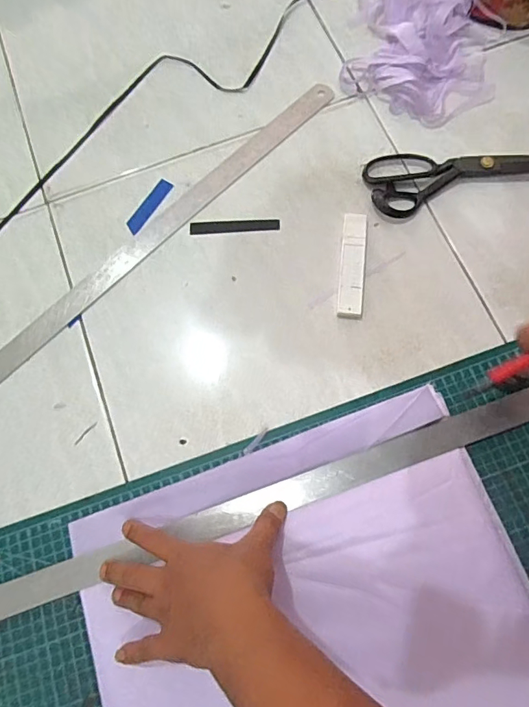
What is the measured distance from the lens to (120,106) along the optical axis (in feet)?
1.851

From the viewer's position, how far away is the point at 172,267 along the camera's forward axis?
501 mm

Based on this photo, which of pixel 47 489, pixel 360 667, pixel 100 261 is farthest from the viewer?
pixel 100 261

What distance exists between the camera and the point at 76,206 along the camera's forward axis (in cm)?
52.9

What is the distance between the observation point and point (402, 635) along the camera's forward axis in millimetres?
382

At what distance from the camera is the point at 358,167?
53.2 centimetres

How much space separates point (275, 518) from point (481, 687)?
0.209 m

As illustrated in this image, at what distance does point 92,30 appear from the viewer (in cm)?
58.8

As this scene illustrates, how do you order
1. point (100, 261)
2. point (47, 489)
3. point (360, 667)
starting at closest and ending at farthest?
1. point (360, 667)
2. point (47, 489)
3. point (100, 261)

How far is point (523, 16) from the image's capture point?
1.838 ft

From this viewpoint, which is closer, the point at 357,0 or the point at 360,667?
the point at 360,667

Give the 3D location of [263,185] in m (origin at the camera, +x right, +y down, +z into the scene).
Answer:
(-0.001, -0.192, 0.524)

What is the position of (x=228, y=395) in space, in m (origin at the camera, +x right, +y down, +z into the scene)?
(-0.036, 0.042, 0.462)

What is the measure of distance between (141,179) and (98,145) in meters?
0.076

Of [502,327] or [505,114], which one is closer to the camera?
[502,327]

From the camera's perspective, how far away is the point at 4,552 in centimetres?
43.1

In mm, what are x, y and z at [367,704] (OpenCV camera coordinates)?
(53, 178, 236)

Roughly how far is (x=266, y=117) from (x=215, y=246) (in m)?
0.184

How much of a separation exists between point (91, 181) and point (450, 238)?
0.412m

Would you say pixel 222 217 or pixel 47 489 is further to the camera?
pixel 222 217

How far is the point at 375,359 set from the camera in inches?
18.44

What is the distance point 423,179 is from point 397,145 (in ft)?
0.180

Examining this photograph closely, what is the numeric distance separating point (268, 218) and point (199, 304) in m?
0.127
